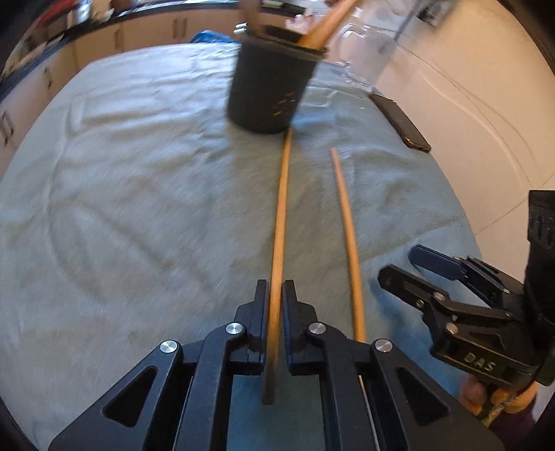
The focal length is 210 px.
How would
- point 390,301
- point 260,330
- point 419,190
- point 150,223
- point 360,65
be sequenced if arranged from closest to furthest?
point 260,330 < point 150,223 < point 390,301 < point 419,190 < point 360,65

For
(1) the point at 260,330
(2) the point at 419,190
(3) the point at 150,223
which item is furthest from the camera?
(2) the point at 419,190

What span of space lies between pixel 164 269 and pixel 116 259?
37 mm

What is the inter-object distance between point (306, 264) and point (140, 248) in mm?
115

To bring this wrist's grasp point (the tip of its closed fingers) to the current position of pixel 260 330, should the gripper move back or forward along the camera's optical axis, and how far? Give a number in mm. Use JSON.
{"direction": "back", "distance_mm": 54}

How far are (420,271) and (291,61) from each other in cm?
22.1

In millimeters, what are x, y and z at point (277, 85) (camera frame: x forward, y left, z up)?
(149, -1, 122)

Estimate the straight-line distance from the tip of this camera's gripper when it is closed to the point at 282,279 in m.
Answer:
0.007

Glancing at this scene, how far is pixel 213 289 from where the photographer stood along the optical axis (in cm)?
12.3

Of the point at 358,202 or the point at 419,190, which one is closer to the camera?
the point at 358,202

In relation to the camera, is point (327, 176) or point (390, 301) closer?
point (390, 301)

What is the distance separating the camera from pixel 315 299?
0.14 m

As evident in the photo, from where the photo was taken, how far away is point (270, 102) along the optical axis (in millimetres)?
166

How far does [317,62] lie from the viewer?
136 millimetres

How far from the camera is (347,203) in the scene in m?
0.18

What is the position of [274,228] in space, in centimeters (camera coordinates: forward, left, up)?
(15.4, 0.1, 0.2)

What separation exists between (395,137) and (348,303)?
29.8cm

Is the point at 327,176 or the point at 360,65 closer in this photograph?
the point at 327,176

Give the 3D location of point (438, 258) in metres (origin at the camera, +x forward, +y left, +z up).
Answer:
(0.152, -0.149, -0.025)

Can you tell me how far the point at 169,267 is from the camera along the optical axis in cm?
12.1

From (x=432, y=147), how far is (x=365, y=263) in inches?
19.21

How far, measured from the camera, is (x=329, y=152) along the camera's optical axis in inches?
8.39

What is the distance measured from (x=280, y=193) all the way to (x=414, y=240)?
15.0 centimetres

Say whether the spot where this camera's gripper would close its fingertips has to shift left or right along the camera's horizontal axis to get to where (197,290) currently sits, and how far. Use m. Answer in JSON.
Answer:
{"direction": "left", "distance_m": 0.047}

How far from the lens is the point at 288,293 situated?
10.6cm

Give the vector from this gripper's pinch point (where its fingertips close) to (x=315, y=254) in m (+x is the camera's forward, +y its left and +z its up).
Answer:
(0.022, -0.029, 0.018)

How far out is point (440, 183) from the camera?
0.898 feet
